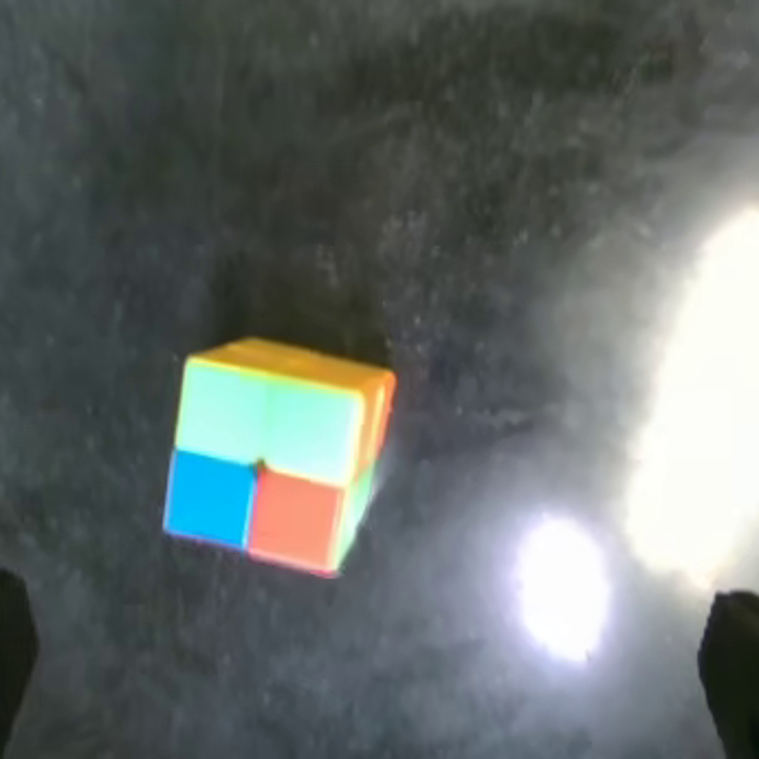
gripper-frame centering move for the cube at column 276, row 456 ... 3.0 cm to the left, 4.3 cm down.
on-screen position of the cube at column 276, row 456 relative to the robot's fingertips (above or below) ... Above.
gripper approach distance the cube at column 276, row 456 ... 9.3 cm.
